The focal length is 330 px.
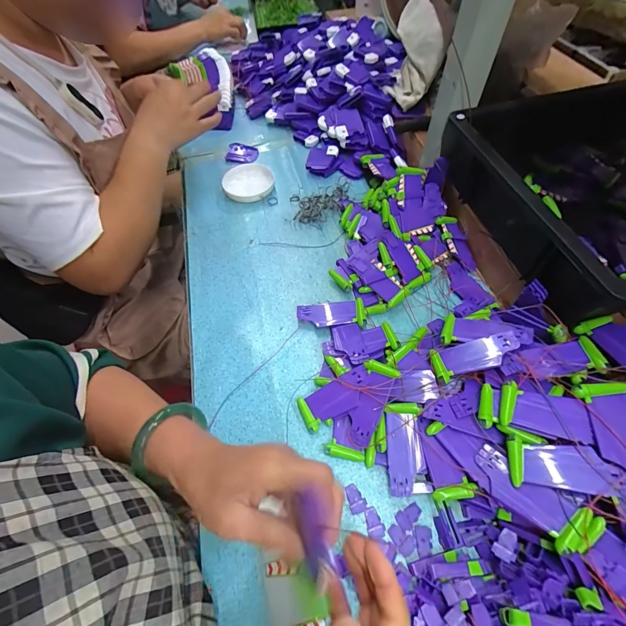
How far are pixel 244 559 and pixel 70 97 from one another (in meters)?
0.63

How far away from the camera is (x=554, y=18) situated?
505 millimetres

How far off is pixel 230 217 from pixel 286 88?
1.193 ft

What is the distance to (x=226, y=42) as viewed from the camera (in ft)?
3.17

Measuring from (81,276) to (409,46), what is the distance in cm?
65.4

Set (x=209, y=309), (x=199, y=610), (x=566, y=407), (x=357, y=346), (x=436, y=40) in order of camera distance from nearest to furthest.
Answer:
(x=199, y=610) < (x=566, y=407) < (x=357, y=346) < (x=209, y=309) < (x=436, y=40)

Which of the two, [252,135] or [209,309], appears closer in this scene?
[209,309]

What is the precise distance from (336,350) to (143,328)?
0.45 meters

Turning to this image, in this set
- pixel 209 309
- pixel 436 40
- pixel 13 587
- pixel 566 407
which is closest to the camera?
pixel 13 587

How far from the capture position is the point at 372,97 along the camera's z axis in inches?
24.46

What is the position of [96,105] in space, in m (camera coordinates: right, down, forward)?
(-0.335, -0.320, 0.514)

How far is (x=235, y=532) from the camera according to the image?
0.737 ft

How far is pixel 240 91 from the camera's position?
81.5 centimetres

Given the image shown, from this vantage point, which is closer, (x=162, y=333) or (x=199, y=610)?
(x=199, y=610)

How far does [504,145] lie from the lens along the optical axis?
1.551 ft

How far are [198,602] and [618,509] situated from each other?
0.36 meters

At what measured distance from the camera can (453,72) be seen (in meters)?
0.42

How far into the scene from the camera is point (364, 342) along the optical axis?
41.0cm

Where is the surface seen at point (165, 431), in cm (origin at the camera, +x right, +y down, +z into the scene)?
(-12.8, 10.3, 29.0)

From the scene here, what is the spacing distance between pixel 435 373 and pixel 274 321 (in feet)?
0.71

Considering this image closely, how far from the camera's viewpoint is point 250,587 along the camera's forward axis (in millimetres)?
309

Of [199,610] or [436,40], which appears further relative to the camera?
[436,40]

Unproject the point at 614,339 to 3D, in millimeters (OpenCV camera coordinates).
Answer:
(307, 27, 339)
